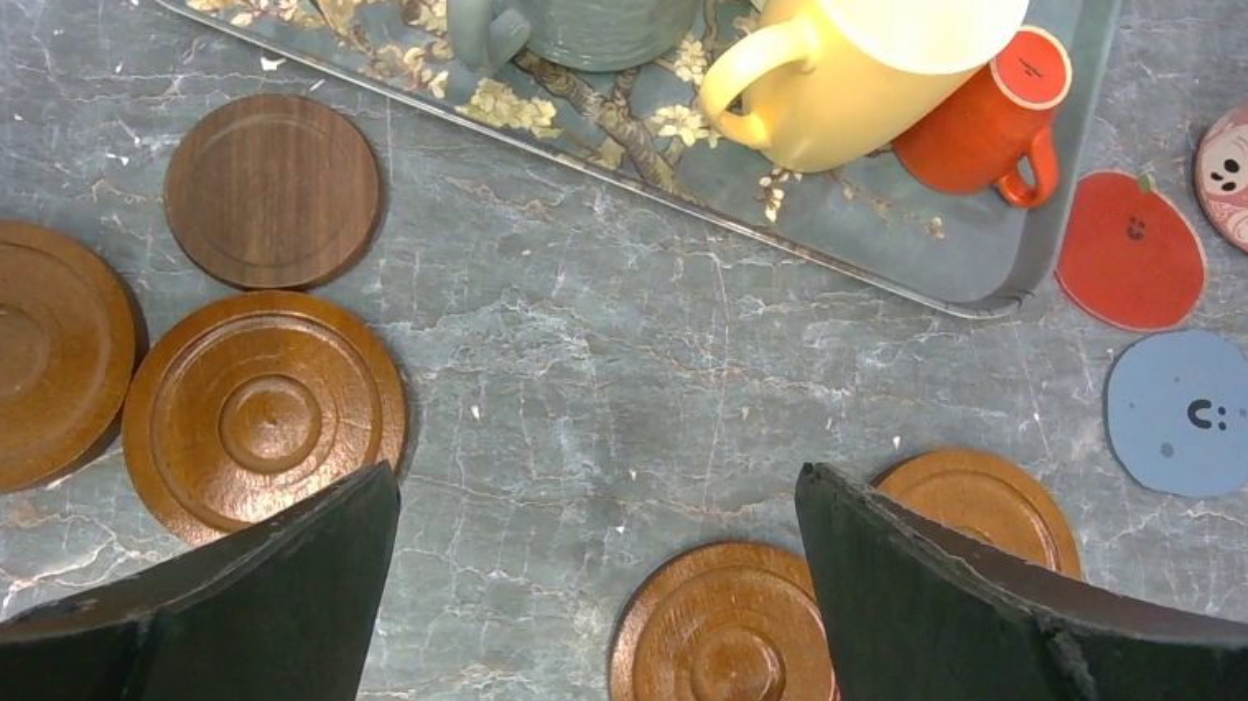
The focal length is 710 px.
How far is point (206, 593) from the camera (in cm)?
8.1
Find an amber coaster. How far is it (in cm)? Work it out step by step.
Position in the image: (269, 402)
Endpoints: (126, 456), (386, 352)
Apparent size = sqrt((386 - 126)^2 + (456 - 352)^2) = 280 px
Physical size: about 10.8 cm
Distance from the camera = focal length * physical size / apparent size = 710 * 10.8 / 280 = 27.4 cm
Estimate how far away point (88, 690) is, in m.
0.06
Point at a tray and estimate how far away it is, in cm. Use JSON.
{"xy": [957, 254], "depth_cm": 34.0}
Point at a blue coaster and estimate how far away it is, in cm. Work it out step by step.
Position in the image: (1184, 403)
Endpoints: (1184, 331), (1184, 496)
Apparent size = 496 - 331 = 165 px
Physical size: about 8.1 cm
Distance from the camera = focal length * physical size / apparent size = 710 * 8.1 / 165 = 34.9 cm
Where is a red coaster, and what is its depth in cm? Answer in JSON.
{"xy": [1131, 270], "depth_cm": 35.2}
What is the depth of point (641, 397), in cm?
31.4
